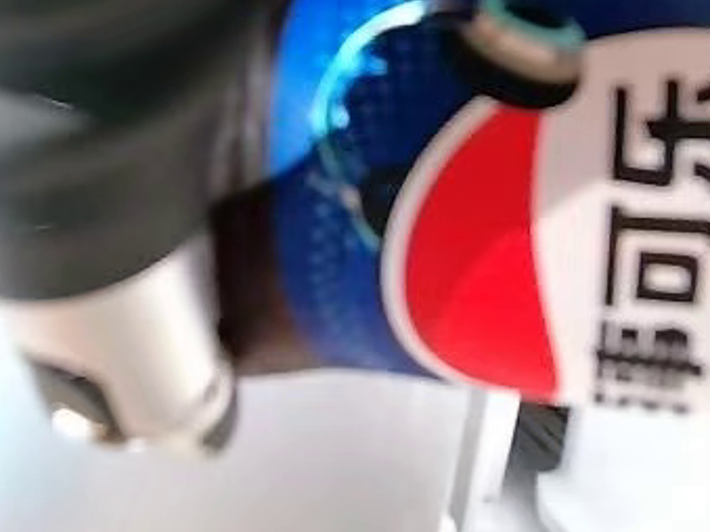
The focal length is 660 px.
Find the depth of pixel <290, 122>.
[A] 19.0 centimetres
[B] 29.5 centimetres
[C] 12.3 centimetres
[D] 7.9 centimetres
[D]
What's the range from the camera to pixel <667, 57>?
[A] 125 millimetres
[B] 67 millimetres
[B]
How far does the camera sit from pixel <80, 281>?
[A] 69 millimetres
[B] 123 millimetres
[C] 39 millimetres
[A]
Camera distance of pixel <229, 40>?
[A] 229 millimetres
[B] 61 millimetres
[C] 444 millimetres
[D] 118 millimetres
[B]
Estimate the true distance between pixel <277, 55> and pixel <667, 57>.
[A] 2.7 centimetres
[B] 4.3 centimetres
[B]
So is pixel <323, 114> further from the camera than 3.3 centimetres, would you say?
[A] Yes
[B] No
[A]
